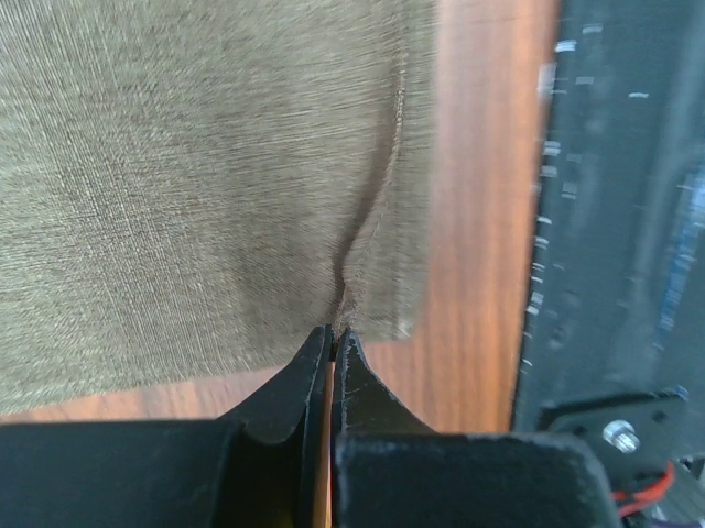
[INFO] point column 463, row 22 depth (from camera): 12.8 centimeters.
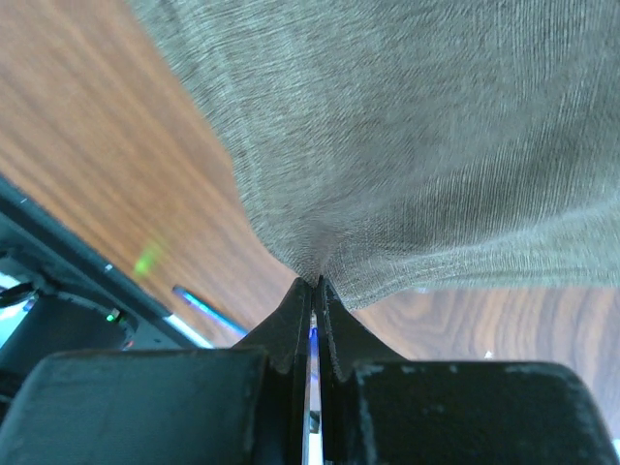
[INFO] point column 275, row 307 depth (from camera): 23.8 centimeters.
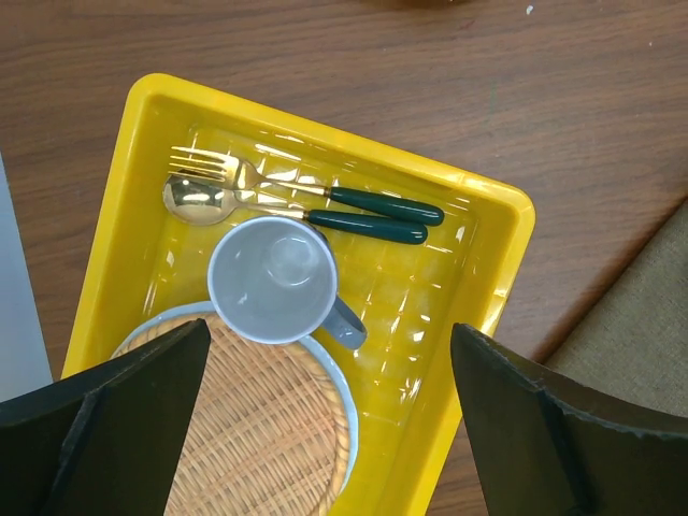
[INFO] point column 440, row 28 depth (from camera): 29.0 centimeters.
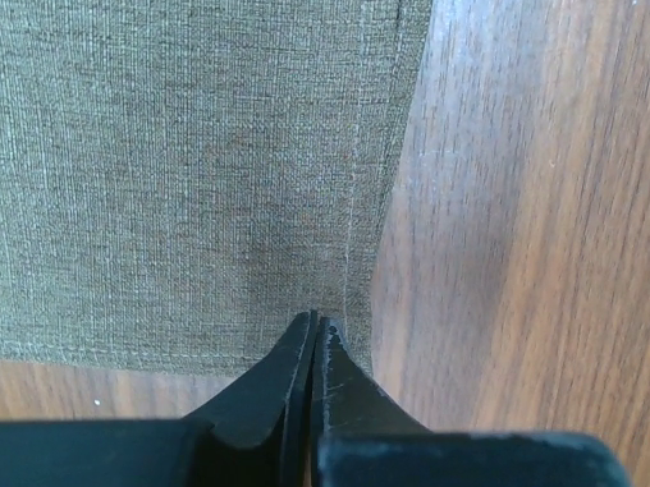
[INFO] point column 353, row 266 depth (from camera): 15.6 centimeters.
